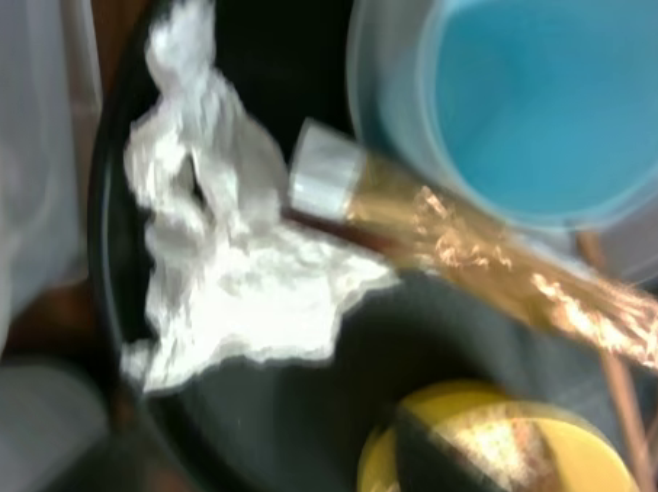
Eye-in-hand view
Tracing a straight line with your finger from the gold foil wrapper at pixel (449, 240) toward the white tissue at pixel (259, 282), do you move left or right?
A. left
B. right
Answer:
A
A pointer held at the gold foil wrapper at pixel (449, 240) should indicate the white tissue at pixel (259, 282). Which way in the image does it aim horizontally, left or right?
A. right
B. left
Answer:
B
